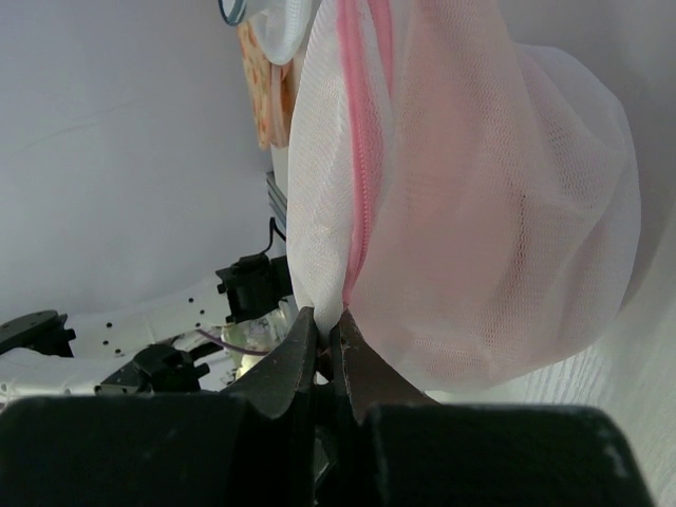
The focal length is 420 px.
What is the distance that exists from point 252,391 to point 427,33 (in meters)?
0.110

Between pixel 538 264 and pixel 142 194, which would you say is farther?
pixel 142 194

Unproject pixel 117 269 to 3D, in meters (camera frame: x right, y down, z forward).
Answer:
(-0.459, 0.027, 0.857)

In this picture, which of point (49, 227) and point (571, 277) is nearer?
point (571, 277)

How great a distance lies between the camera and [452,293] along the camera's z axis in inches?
6.08

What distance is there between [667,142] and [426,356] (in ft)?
0.367

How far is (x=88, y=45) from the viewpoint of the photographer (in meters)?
0.648

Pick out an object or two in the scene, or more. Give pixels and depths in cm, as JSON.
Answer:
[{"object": "bra", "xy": [507, 202], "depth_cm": 14.0}, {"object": "pink zip", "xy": [361, 158], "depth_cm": 10.6}]

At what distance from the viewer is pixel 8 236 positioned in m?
0.742

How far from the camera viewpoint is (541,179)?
13.8 cm

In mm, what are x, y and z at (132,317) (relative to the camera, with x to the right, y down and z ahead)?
(-262, 77, 525)

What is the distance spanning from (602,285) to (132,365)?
343 mm

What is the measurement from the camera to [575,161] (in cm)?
14.3

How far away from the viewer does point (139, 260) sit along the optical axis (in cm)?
86.5

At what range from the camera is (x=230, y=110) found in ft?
2.552

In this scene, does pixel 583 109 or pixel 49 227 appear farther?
pixel 49 227

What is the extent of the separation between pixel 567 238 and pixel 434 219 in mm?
47

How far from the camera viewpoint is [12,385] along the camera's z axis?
386 mm
